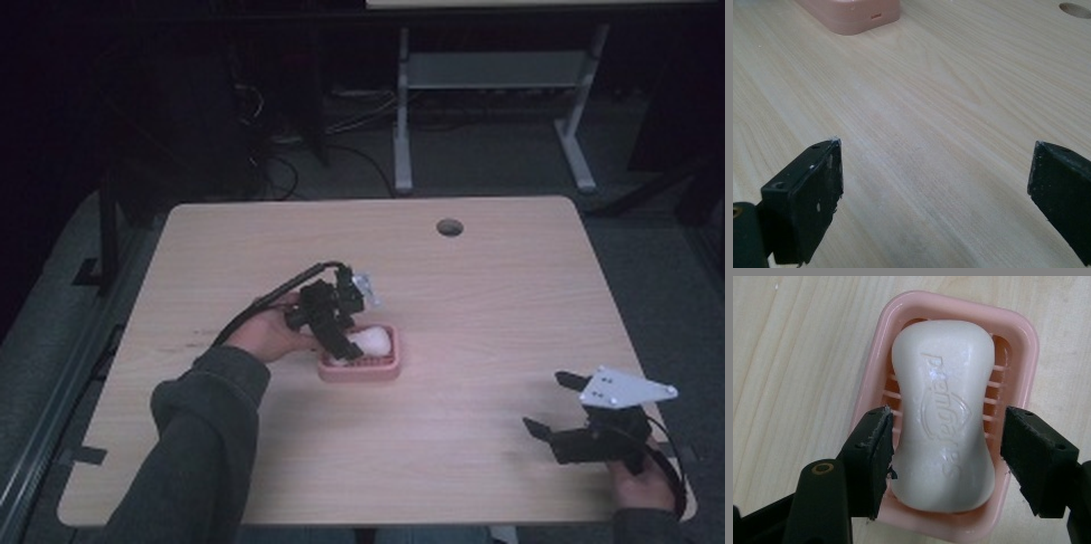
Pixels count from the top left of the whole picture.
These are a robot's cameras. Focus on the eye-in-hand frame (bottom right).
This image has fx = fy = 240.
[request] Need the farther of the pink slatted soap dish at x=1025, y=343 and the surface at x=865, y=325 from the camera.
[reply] The surface at x=865, y=325
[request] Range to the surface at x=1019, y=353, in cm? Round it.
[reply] 12 cm
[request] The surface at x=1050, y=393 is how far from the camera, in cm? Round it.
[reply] 15 cm
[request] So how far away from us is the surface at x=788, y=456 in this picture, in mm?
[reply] 164 mm
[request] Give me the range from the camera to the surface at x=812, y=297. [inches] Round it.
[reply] 7 in
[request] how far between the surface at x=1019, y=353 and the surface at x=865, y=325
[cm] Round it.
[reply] 10 cm
